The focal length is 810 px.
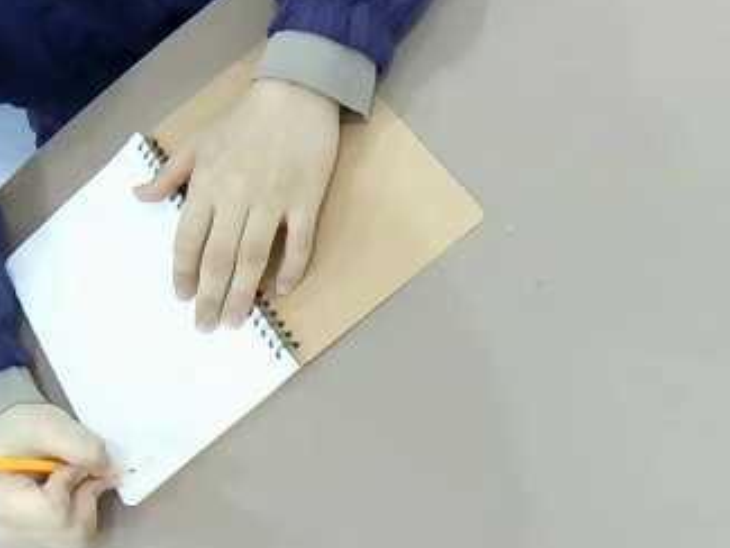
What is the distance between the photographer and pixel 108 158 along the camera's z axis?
1.830ft

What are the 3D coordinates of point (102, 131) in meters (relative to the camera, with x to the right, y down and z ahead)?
(-0.192, -0.104, 0.567)

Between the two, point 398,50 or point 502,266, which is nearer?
point 502,266

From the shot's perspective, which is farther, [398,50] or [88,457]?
[398,50]

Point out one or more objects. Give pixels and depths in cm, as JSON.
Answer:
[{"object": "notebook", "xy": [382, 212], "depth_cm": 48.4}]

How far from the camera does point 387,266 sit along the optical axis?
0.474 m

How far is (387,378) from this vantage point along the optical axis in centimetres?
45.6

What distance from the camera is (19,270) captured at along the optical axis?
1.806ft

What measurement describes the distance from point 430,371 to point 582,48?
0.721 ft

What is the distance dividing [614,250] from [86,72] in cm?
43.0

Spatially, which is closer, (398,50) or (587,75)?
(587,75)

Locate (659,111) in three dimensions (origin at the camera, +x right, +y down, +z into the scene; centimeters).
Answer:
(17.2, -9.8, 45.4)

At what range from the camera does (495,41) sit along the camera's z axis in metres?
0.497

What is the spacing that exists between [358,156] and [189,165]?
0.104 m

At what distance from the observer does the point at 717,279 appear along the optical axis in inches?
16.43

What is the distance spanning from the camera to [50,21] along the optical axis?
55.1 cm

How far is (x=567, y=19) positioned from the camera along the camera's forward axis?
0.488 m

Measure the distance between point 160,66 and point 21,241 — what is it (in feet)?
0.530
